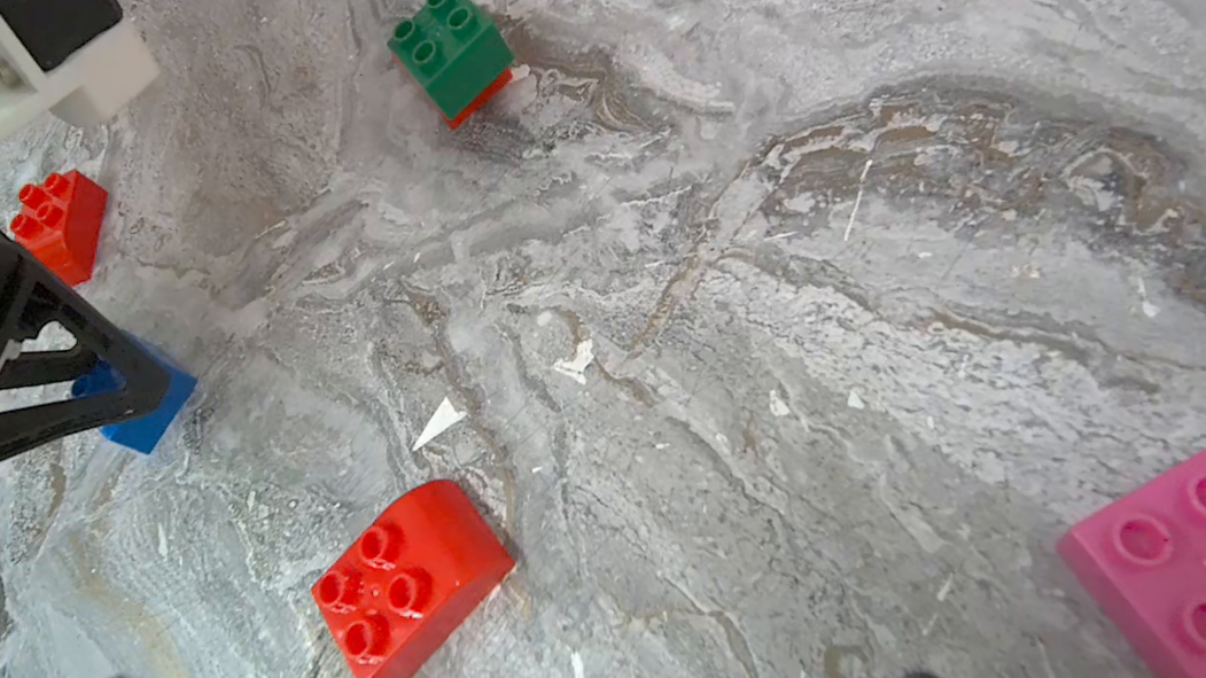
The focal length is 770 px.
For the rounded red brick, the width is 37 mm.
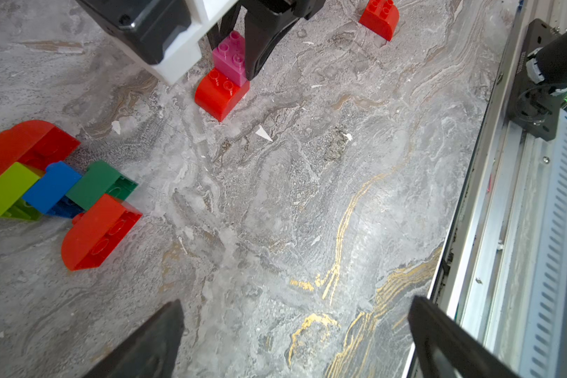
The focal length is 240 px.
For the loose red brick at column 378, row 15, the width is 44 mm.
